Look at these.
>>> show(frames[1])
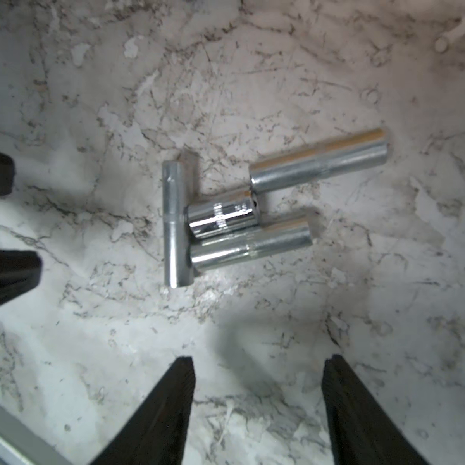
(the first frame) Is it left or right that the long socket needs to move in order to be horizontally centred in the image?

Left.

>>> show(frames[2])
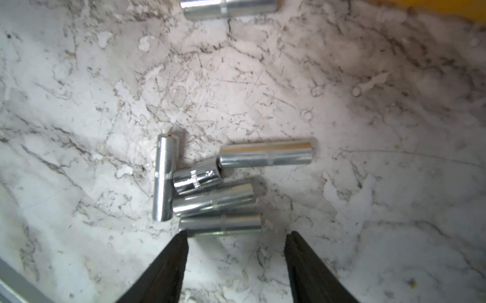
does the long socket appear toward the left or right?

Left.

